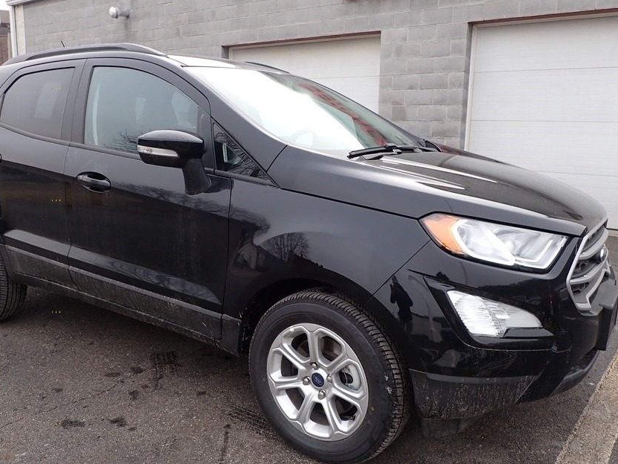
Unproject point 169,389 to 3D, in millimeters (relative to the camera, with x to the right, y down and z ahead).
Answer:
(-742, 832, 3004)

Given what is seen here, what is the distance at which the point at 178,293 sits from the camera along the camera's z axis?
276 centimetres

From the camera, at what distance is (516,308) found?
2.09 metres

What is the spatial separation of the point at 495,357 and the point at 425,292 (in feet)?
1.10

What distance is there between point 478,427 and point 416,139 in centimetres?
179

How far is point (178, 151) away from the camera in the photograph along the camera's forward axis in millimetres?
2517

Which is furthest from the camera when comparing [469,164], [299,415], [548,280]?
[469,164]

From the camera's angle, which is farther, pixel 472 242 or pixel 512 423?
pixel 512 423

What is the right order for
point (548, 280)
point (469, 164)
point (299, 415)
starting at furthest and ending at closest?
1. point (469, 164)
2. point (299, 415)
3. point (548, 280)

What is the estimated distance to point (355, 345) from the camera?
2229 millimetres

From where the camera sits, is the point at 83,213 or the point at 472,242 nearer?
the point at 472,242

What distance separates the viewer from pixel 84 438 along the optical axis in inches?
99.7

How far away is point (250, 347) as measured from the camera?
2.60m

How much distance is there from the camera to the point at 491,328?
208 cm

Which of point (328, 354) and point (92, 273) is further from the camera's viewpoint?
point (92, 273)

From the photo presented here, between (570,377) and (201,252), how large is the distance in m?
1.62

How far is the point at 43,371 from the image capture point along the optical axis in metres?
3.18

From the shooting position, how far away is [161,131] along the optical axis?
8.36 ft

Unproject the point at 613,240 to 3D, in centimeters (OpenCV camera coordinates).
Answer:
(367, 11, 706)

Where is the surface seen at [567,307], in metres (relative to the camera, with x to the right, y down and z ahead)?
(0.94, 0.27, 2.13)

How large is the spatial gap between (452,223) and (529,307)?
401mm

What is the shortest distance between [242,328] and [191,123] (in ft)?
3.34

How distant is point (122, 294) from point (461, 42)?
6.63 m
